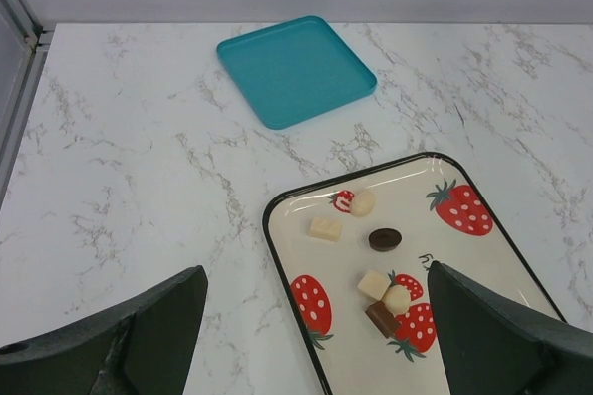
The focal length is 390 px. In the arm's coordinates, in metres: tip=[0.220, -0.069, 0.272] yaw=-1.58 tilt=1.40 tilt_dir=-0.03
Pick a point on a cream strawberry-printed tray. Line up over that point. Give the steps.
Cream strawberry-printed tray: at (386, 387)
Where the gripper would land: (296, 380)
Offset right in the image ~ 0.087 m
Offset up in the image ~ -0.006 m
Image right, in the arm's axes = (cos(yaw), sin(yaw)) = (cos(-1.58), sin(-1.58)) = (-0.009, -1.000)
Image up, in the arm's axes = (-sin(yaw), cos(yaw)) = (1.000, -0.009)
Move = offset right * image right + offset up * image up = 0.087 * (-0.009, -1.000) + (-0.006) * (1.000, -0.009) = (-0.007, -0.087) m
New position = tip + move = (0.220, -0.069) + (-0.007, -0.087) = (0.213, -0.156) m
Distance to move = sqrt((-0.007)**2 + (-0.087)**2) = 0.087 m
Already lined up (within 0.02 m)? 0.087 >= 0.02, so no
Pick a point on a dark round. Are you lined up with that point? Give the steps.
Dark round: at (384, 239)
Where the gripper would land: (296, 380)
Offset right in the image ~ 0.094 m
Offset up in the image ~ 0.144 m
Image right, in the arm's axes = (cos(yaw), sin(yaw)) = (cos(-1.58), sin(-1.58)) = (-0.009, -1.000)
Image up, in the arm's axes = (-sin(yaw), cos(yaw)) = (1.000, -0.009)
Move = offset right * image right + offset up * image up = 0.094 * (-0.009, -1.000) + 0.144 * (1.000, -0.009) = (0.143, -0.095) m
New position = tip + move = (0.220, -0.069) + (0.143, -0.095) = (0.363, -0.164) m
Distance to move = sqrt(0.143**2 + (-0.095)**2) = 0.172 m
Lined up (within 0.02 m)? 0.172 >= 0.02, so no
